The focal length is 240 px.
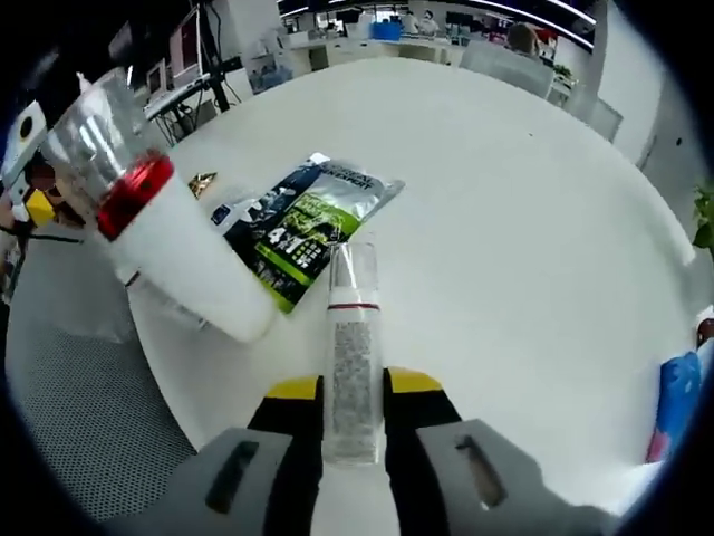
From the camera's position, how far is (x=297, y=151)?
269 millimetres

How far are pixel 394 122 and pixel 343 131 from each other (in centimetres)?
7.7

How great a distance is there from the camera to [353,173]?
226mm

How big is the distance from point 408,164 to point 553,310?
0.654 ft

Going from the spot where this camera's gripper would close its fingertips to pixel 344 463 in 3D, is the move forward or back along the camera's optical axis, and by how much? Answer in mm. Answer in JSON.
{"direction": "back", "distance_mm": 49}

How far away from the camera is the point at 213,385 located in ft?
0.43

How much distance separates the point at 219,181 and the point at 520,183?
37.3 cm

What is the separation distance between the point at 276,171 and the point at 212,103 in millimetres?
1938

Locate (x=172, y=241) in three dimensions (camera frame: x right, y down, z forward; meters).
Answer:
(-0.068, -0.010, 0.068)

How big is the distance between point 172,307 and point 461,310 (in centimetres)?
19.2

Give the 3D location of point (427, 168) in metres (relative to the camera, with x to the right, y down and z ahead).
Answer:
(0.077, -0.105, 0.225)

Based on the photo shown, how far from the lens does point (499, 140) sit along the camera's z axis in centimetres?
26.0

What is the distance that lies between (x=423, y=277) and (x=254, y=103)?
60.0 cm

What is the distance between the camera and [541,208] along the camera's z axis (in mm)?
185

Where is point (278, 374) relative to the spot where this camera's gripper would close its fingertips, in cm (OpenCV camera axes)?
(-6.0, 1.3, 0.6)

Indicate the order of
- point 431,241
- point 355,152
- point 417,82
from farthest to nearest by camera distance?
point 417,82 > point 355,152 > point 431,241

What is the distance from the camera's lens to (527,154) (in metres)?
0.24

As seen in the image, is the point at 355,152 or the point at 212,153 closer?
the point at 355,152

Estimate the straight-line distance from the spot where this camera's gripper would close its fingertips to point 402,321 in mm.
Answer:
34

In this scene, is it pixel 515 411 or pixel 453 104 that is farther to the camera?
pixel 453 104

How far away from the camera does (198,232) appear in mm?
79

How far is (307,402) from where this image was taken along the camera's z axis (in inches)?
3.00

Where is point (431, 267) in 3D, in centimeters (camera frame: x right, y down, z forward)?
(5.5, 0.0, 16.4)

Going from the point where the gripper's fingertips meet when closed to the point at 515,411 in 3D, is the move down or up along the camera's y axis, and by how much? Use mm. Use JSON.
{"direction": "down", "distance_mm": 36}

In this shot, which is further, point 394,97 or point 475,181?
point 394,97

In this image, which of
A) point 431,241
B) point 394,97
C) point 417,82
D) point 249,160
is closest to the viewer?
point 431,241

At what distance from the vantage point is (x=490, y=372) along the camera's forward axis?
119 millimetres
